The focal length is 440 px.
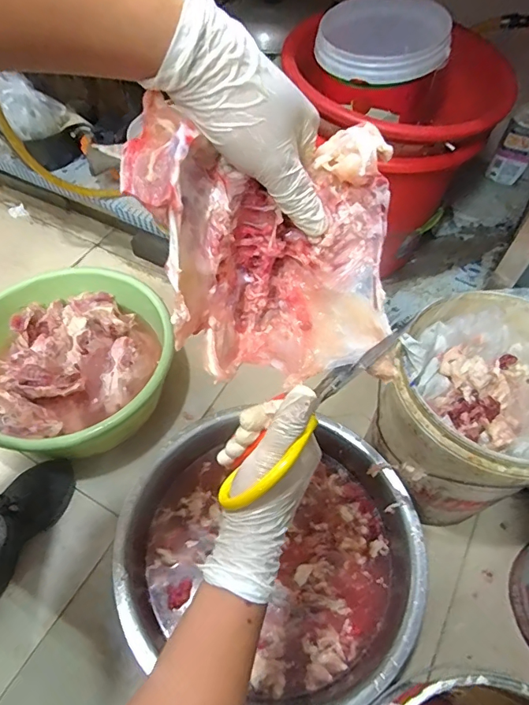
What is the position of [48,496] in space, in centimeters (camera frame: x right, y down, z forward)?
(-41.8, 28.0, 83.0)

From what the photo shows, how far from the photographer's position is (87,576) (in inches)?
30.59

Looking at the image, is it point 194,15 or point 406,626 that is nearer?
point 194,15

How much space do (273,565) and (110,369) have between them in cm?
69.1

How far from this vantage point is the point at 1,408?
84.9 cm

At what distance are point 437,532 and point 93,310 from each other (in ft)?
2.74

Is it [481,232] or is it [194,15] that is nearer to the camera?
[194,15]

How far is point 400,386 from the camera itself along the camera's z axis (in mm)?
659

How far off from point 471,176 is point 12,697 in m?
1.53

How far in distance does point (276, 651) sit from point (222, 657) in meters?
0.45

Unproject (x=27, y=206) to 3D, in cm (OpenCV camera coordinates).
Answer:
(-73.5, -44.9, 135.8)

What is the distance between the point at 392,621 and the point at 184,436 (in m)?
0.44

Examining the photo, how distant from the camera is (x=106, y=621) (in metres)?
0.74

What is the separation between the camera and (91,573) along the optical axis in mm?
779

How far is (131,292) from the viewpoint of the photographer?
102.1 centimetres

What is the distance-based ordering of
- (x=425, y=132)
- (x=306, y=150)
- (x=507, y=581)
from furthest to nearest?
(x=507, y=581) > (x=425, y=132) > (x=306, y=150)

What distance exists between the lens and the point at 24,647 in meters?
0.72

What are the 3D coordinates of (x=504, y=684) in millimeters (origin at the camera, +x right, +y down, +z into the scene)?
(247, 344, 458)

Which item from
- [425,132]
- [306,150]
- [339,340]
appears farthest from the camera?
[425,132]

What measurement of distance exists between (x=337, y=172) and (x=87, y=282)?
0.82m

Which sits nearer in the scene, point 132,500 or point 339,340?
point 339,340

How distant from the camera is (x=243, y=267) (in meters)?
0.34

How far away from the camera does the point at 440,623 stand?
2.435ft
